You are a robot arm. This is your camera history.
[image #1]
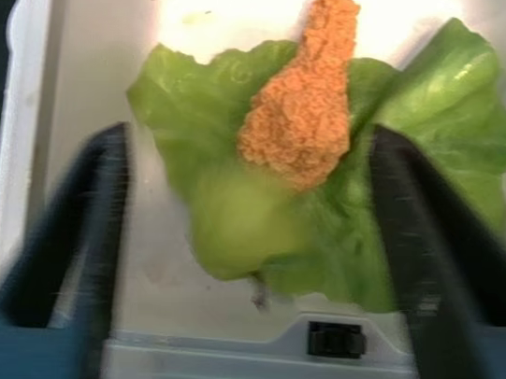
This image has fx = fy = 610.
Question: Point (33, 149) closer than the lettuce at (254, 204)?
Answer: Yes.

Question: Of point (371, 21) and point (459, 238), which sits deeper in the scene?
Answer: point (371, 21)

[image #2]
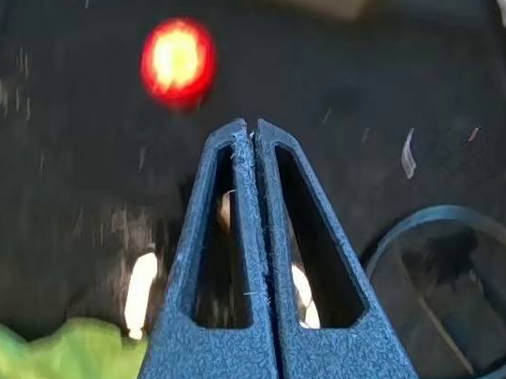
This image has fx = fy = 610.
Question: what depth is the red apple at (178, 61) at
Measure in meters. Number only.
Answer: 0.280

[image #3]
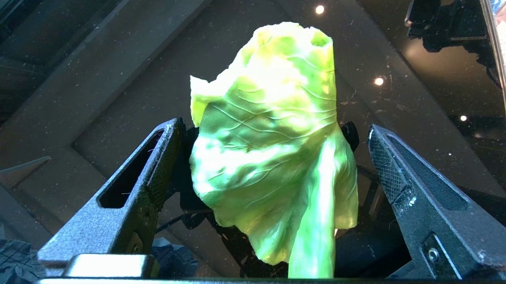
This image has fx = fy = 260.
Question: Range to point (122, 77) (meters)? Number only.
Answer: 0.160

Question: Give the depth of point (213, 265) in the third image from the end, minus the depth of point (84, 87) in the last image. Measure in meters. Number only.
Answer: 0.069

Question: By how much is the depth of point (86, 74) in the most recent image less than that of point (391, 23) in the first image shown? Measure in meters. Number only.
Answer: 0.092

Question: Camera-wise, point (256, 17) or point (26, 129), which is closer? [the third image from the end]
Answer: point (26, 129)

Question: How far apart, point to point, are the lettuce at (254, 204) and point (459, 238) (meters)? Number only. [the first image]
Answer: 0.130

